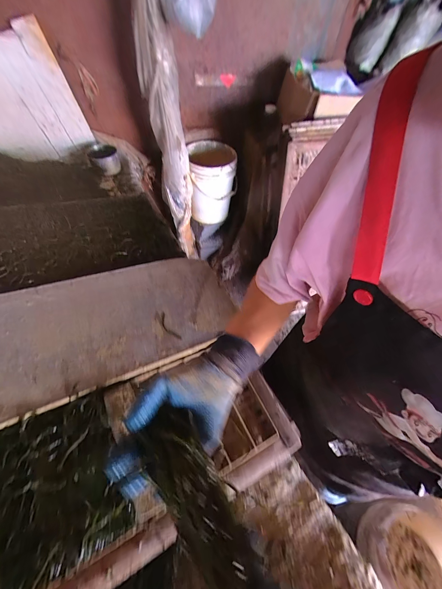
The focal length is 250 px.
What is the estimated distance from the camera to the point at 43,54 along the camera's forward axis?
0.981m

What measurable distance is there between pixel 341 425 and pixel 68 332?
0.579m

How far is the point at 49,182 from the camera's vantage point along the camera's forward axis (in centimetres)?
101.2

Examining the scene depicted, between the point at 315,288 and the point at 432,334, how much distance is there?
122mm

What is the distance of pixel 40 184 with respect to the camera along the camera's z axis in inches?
39.59

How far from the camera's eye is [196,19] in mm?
601

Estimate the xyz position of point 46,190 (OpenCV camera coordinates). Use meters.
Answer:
(-0.722, -0.432, 1.020)

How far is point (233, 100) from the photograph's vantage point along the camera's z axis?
3.639ft

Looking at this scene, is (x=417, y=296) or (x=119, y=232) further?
(x=119, y=232)

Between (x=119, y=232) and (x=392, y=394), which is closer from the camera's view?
(x=392, y=394)

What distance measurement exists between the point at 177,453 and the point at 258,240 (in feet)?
4.705

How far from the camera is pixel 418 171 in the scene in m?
0.182

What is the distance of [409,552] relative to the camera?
0.798 metres

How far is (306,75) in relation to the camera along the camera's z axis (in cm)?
104.7

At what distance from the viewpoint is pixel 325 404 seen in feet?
1.572

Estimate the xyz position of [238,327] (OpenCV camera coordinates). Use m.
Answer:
(0.025, 0.047, 0.353)

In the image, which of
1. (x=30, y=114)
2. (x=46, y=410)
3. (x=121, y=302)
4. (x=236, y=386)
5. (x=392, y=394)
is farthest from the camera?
(x=30, y=114)

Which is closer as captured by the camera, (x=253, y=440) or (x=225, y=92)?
(x=253, y=440)

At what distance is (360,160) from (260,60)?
122.4cm

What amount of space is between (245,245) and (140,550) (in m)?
1.416

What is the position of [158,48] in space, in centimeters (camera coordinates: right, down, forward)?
(-17.3, -68.8, 68.9)

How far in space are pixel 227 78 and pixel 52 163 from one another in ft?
2.594

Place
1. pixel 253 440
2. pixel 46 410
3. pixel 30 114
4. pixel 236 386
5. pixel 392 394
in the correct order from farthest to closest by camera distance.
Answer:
pixel 30 114, pixel 253 440, pixel 46 410, pixel 236 386, pixel 392 394
